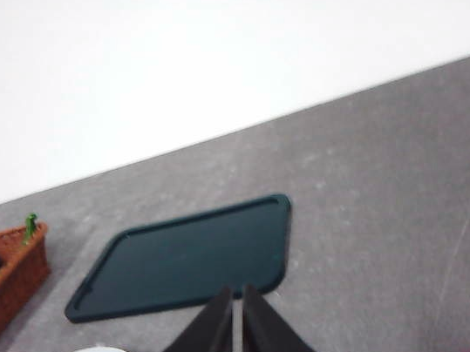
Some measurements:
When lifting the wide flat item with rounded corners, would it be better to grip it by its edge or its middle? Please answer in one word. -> Edge
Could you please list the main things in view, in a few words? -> Dark tray, orange-brown container with something green, partial white round item, gripper fingers, grey surface.
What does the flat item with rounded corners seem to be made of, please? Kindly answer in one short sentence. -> It seems to be made of plastic.
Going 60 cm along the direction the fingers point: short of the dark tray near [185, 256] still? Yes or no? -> No.
